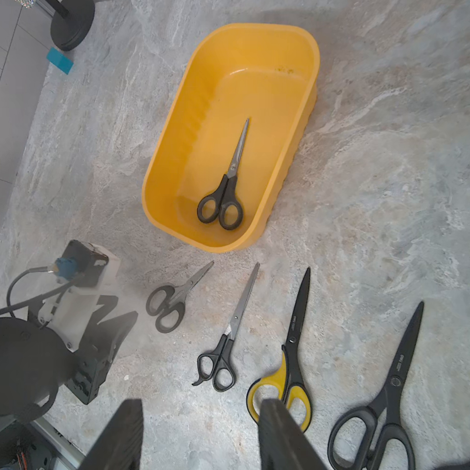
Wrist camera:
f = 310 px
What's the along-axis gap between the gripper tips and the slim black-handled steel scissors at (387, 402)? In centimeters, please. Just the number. 13.7
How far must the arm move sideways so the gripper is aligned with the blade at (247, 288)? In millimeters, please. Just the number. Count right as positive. 58
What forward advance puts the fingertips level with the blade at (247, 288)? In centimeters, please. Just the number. 25.7
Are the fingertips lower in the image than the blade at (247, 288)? yes
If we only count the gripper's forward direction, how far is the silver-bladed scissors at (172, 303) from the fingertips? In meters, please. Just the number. 0.288
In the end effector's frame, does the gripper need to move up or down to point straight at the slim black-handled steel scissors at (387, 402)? down
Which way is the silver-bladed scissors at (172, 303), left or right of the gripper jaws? left
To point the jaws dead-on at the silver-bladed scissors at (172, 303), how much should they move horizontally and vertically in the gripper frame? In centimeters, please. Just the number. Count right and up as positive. [-4.2, -18.6]
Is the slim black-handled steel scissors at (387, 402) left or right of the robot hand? right
